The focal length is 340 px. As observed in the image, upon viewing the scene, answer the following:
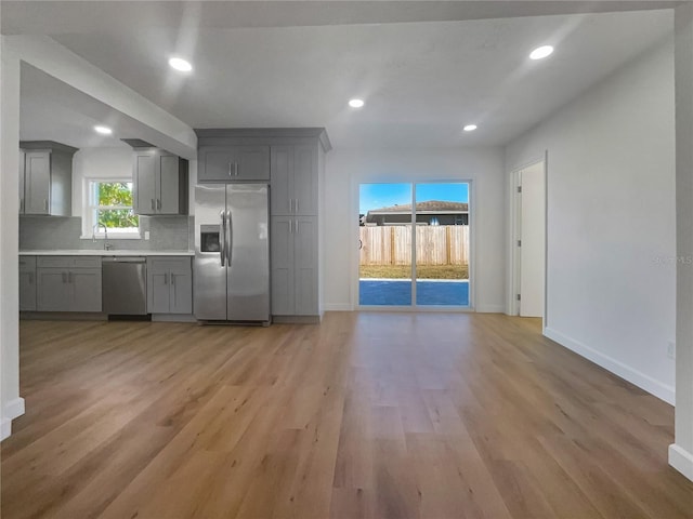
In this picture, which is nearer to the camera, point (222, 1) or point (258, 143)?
point (222, 1)

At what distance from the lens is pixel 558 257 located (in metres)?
3.67

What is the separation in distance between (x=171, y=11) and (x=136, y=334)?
3543 millimetres

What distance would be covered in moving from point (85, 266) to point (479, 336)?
5.12 meters

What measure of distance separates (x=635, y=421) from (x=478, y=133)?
3.61 m

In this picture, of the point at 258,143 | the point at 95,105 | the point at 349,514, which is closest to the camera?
the point at 349,514

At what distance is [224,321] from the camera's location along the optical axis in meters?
4.54

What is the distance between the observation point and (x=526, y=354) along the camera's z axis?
3275 mm

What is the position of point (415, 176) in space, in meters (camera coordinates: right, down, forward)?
(1.06, -1.28, 5.33)

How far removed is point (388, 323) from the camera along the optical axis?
4523 mm

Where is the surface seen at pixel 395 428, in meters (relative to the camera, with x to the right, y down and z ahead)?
(0.28, 0.95, 1.92)

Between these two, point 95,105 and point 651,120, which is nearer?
point 651,120

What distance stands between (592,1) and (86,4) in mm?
2213

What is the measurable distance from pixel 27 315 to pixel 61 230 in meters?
1.35

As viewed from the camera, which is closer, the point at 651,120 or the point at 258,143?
the point at 651,120

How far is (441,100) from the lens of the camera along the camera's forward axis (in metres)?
3.43

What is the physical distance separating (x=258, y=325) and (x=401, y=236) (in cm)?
283

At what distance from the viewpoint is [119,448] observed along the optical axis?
1740 millimetres

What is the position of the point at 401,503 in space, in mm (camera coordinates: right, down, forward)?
(216, 965, 1362)

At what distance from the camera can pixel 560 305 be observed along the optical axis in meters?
3.65

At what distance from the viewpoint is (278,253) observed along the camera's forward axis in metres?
4.57

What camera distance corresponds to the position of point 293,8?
1.53 metres

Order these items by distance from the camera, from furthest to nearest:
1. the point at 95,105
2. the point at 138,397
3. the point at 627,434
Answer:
the point at 95,105 → the point at 138,397 → the point at 627,434
